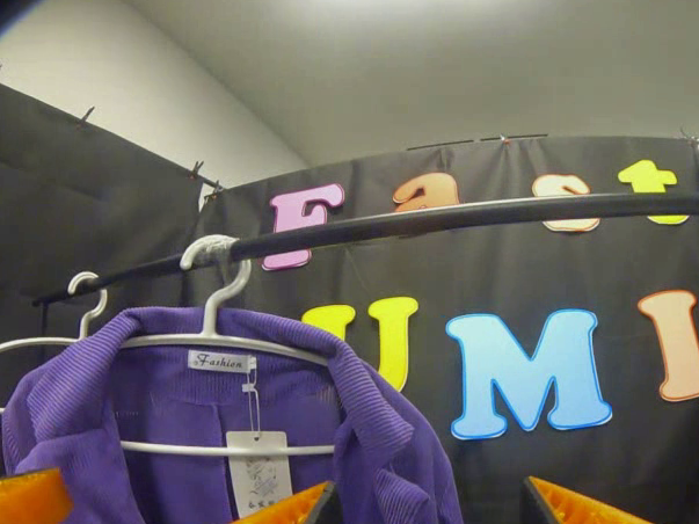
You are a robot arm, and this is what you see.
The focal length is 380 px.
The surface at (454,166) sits 1128 millimetres from the camera.
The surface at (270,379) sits 281 millimetres from the camera.
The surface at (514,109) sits 2308 millimetres from the camera.
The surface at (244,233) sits 1301 millimetres from the camera.
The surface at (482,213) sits 217 millimetres from the camera.
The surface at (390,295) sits 947 millimetres from the camera.
